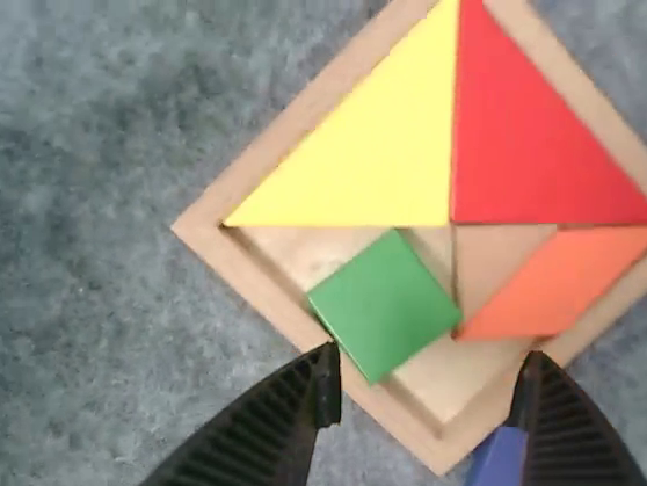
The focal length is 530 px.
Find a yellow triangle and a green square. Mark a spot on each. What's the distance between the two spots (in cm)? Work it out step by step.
Yellow triangle: at (372, 167), depth ≈ 15.9 cm
Green square: at (385, 307), depth ≈ 16.7 cm
Difference in the image plane ≈ 4.3 cm
Depth difference = 16.7 − 15.9 = 0.8 cm
Straight-line distance = √(difference in the image plane² + depth difference²) = √(4.3² + 0.8²) = 4.4 cm
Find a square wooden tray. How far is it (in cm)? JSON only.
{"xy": [446, 397], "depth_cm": 17.8}
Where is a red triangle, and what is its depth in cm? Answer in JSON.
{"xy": [529, 162], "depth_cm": 16.2}
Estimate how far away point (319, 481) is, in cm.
18.8
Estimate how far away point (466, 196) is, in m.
0.16
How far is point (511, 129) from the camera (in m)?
0.16
